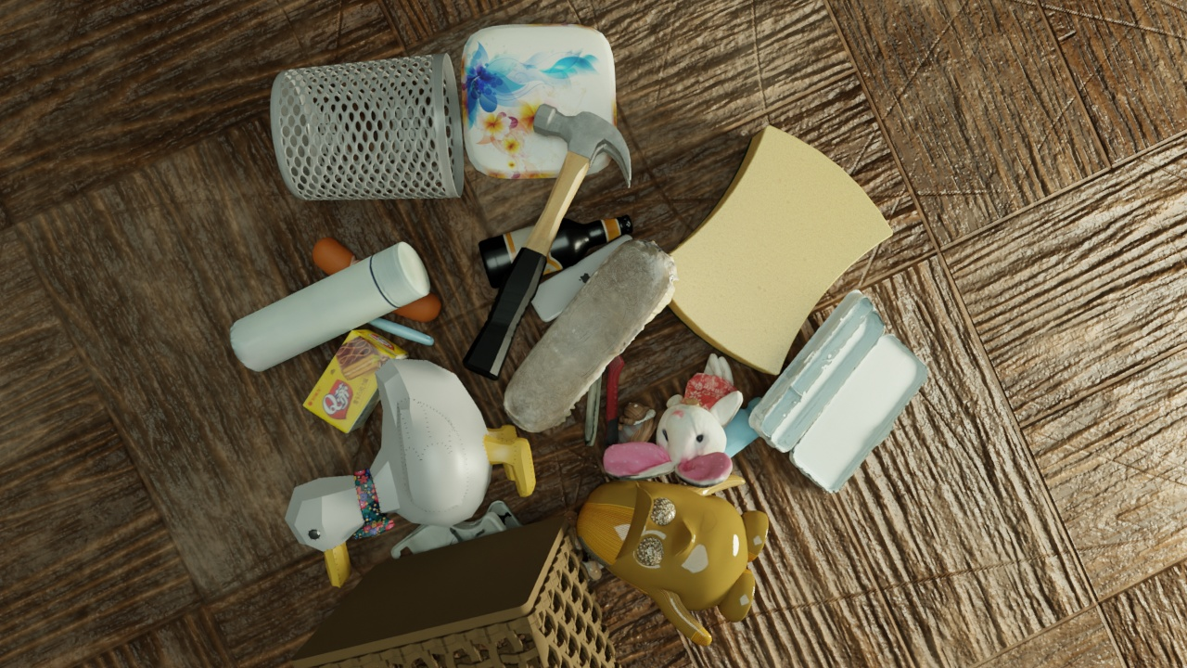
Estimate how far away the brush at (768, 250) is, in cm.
102.1
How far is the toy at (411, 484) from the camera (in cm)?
94.8
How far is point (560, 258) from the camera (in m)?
0.983
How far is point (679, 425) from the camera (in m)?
0.942
